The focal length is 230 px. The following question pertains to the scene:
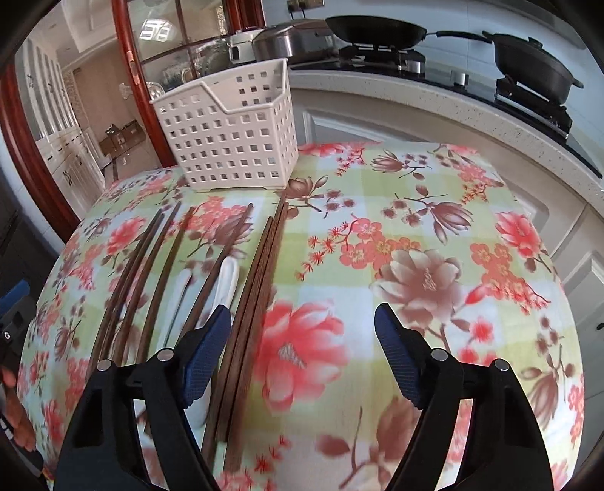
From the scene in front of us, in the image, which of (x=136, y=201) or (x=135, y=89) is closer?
(x=136, y=201)

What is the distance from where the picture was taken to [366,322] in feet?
0.52

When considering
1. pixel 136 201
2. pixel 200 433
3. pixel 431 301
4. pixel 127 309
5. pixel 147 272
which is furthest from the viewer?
pixel 136 201

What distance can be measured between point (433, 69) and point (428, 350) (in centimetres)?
74.1

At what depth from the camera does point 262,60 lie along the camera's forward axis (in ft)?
2.33

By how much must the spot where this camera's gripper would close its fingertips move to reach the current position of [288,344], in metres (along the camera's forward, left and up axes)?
(0.025, 0.012, -0.030)

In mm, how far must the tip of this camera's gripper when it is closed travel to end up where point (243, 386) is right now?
71

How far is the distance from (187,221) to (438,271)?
0.895 feet

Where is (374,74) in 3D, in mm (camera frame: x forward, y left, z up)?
(363, -146, 360)

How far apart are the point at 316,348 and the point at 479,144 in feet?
1.28

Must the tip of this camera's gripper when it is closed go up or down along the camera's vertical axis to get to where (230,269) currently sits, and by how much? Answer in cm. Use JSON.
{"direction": "up", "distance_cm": 2.0}

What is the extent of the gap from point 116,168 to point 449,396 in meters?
4.34

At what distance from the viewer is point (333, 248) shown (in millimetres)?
205

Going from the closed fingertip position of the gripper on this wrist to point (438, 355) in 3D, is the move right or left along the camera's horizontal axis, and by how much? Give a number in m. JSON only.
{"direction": "right", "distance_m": 0.049}

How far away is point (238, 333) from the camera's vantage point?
16.2 cm

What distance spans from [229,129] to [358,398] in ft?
0.86

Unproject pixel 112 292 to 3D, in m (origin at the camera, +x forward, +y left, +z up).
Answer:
(0.201, 0.222, -0.050)

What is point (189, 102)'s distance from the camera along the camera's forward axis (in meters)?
0.19

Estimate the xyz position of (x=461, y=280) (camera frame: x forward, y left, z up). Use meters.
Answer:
(0.165, -0.135, -0.026)

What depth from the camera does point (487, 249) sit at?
180mm

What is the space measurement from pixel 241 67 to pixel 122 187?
36.7cm

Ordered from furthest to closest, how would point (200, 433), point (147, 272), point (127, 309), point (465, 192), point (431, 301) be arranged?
point (465, 192) > point (147, 272) > point (127, 309) > point (431, 301) > point (200, 433)

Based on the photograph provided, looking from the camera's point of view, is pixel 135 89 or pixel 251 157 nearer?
pixel 251 157

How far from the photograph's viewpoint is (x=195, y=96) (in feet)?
0.60

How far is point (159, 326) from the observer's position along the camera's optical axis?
170 mm

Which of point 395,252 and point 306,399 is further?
point 395,252

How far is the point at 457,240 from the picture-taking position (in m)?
0.19
